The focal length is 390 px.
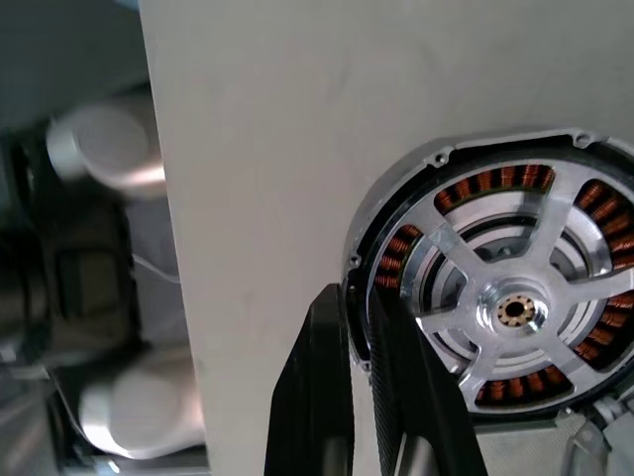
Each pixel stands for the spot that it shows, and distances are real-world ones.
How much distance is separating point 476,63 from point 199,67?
0.115 meters

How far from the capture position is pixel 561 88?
0.126 metres

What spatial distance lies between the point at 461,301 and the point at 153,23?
0.177m

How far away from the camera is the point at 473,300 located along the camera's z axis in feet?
0.299

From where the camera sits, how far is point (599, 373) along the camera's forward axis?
9.2cm

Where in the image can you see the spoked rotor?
(466, 263)

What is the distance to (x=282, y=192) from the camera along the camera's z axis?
0.536ft

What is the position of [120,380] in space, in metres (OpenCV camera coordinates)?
(-0.164, 0.122, 0.331)

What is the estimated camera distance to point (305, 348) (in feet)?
0.240

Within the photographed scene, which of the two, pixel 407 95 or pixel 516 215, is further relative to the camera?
pixel 407 95

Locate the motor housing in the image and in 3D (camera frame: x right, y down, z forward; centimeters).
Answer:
[396, 197], at (2.0, -0.9, 9.2)

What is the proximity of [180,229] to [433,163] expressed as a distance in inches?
4.91

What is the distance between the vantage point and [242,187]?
0.169m

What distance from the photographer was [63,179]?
336 mm

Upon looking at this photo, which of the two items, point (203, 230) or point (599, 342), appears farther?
point (203, 230)

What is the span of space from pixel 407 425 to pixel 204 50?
0.169m

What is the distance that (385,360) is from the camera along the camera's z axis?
2.90 inches

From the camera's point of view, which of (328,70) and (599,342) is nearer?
(599,342)

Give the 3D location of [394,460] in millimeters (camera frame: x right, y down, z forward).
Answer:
(13, 36, 63)
